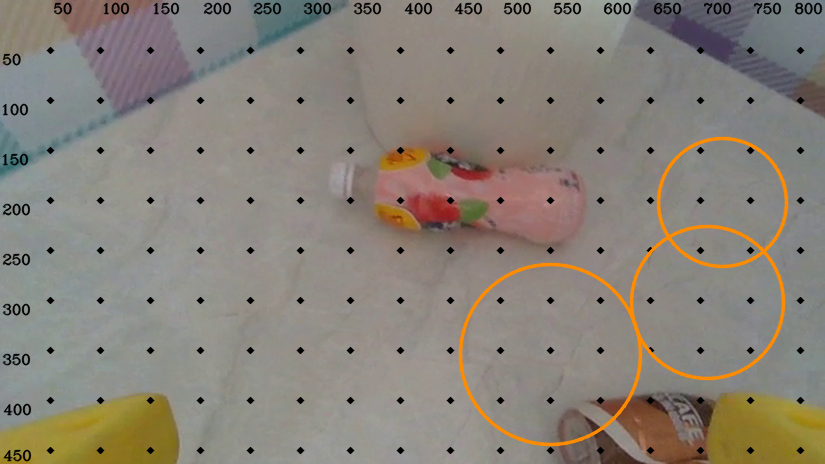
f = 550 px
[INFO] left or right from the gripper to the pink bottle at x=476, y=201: Right.
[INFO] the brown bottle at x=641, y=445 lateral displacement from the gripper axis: Right by 12 centimeters.
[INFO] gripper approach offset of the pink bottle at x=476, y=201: 33 centimeters.
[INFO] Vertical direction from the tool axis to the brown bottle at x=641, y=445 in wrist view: Down.
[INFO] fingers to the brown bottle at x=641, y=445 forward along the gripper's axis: 16 centimeters.
